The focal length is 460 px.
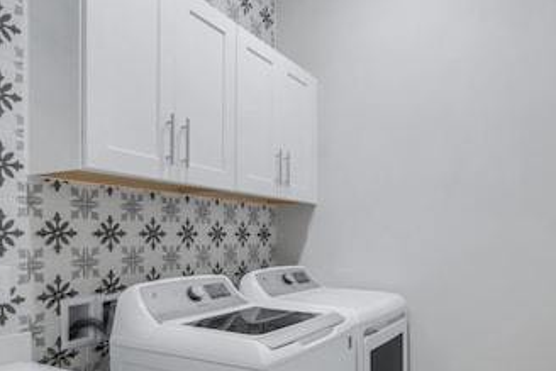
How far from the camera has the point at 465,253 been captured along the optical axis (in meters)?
2.20

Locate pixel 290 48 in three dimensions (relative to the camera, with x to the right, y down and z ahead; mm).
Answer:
(84, -796, 2902)

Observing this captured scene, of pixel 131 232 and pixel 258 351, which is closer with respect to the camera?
pixel 258 351

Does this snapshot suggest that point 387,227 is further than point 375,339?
Yes

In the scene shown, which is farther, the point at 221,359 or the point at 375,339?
the point at 375,339

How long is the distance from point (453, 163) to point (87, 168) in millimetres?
1687

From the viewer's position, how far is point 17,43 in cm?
157

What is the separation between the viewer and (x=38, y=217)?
155 cm

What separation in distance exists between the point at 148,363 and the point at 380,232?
4.69 feet

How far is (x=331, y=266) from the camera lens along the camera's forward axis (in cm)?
258

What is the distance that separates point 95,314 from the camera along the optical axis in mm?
1662

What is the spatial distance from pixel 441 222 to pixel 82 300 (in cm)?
166

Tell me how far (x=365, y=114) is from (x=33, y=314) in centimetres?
185

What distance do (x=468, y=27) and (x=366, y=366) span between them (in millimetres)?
1693

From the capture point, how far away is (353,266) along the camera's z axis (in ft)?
8.21

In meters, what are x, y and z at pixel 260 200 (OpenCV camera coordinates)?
(-0.09, 0.10, 2.54)

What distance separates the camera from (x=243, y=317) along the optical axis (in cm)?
168

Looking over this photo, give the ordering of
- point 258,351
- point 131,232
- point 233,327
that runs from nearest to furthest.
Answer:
point 258,351 < point 233,327 < point 131,232

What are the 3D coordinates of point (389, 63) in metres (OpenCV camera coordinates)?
(0.60, -0.63, 2.55)

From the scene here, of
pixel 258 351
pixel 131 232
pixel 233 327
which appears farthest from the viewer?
pixel 131 232

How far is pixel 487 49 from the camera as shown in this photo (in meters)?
2.28

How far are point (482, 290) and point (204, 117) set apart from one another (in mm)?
1508

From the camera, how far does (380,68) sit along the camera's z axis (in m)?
2.57
